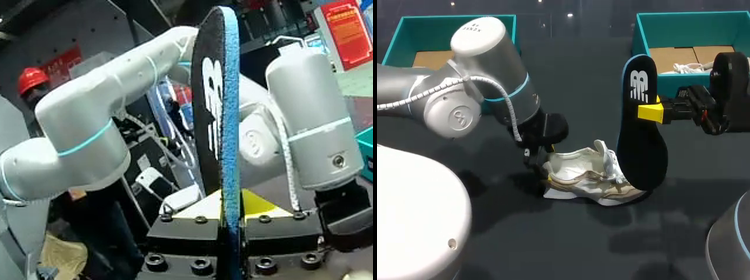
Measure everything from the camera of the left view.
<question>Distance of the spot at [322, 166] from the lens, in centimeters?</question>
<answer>About 27.5 centimeters.</answer>
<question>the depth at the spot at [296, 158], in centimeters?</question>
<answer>About 30.5 centimeters.</answer>
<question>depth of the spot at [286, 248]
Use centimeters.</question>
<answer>About 7.8 centimeters.</answer>
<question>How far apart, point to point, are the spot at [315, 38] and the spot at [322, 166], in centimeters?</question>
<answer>About 784.9 centimeters.</answer>
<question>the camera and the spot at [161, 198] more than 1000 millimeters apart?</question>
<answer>Yes.</answer>
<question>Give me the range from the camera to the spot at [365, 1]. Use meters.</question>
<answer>About 5.056 meters.</answer>
